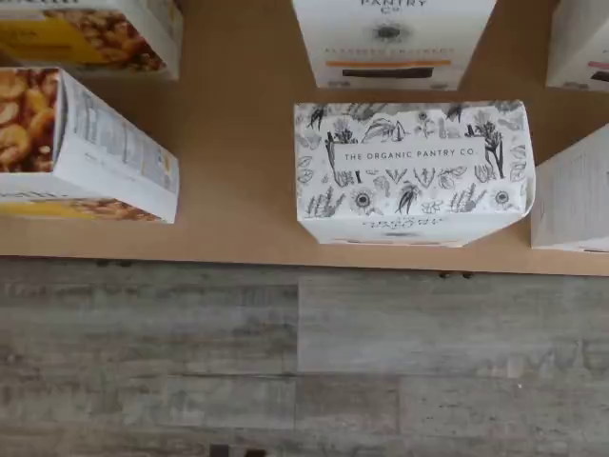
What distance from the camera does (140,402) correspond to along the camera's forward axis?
55.4 cm

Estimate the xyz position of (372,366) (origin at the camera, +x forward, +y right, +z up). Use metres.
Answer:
(0.541, 0.056, -0.120)

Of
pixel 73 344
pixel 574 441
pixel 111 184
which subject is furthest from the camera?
pixel 73 344

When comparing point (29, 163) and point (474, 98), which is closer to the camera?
point (29, 163)

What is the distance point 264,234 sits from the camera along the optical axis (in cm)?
48.7

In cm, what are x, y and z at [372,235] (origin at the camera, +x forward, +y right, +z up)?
(38.3, 4.0, 0.2)

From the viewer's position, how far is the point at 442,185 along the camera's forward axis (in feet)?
0.966

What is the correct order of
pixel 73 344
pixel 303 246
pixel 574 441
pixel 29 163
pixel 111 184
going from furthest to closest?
pixel 73 344 > pixel 574 441 > pixel 303 246 > pixel 111 184 > pixel 29 163

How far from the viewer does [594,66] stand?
1.396 ft

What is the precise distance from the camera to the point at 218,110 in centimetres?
50.2

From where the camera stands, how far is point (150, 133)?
50.3cm

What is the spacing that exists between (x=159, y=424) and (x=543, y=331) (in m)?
0.371

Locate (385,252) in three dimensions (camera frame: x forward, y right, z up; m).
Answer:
(0.474, 0.061, -0.011)

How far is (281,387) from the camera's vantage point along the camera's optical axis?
54.5 centimetres

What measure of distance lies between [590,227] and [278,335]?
11.90 inches

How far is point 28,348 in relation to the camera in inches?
22.39

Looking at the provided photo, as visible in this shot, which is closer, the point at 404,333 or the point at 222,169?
the point at 222,169

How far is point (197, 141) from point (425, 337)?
10.85 inches

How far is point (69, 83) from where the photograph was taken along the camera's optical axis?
0.313m

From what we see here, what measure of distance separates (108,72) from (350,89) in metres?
0.207

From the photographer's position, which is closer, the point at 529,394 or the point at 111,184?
the point at 111,184

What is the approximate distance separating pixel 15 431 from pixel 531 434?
1.602ft

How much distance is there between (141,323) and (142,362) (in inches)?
1.47
